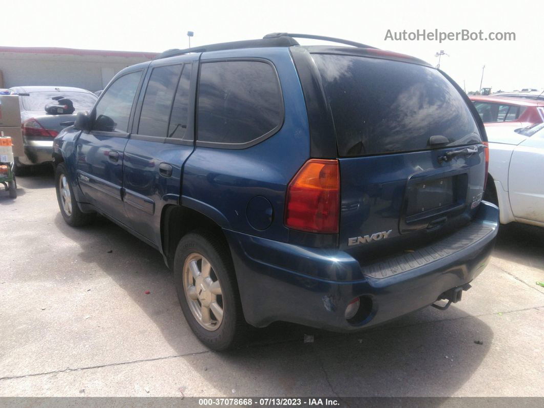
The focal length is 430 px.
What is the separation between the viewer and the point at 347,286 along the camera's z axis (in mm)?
2014

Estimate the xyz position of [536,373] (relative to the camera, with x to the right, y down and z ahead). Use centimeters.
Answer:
(164, 105, 265)

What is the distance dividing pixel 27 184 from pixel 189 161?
253 inches

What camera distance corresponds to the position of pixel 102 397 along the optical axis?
93.1 inches

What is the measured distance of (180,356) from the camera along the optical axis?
108 inches

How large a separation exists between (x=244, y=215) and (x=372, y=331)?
146cm

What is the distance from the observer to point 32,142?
7.29 metres

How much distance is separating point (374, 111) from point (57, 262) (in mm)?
3394

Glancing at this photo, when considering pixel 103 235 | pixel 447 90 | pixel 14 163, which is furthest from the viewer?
pixel 14 163

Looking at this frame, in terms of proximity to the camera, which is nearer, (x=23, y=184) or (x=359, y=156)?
(x=359, y=156)

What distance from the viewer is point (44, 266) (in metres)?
4.05

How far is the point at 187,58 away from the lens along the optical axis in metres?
3.07

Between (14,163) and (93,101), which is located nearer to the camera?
(14,163)

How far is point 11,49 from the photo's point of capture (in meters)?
26.2

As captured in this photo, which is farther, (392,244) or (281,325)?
(281,325)

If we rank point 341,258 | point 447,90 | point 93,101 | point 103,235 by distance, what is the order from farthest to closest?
point 93,101 > point 103,235 > point 447,90 > point 341,258

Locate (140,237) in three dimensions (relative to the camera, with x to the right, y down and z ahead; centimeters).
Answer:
(-109, 28, 354)

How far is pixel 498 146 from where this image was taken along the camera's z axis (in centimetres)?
452

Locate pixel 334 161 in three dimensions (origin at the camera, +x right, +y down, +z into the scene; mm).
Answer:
(302, -206, 2062)

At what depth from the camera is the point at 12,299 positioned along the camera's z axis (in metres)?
3.43

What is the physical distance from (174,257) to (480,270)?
2.07 metres

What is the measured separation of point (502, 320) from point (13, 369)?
134 inches

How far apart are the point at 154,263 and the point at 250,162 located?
2.30 meters
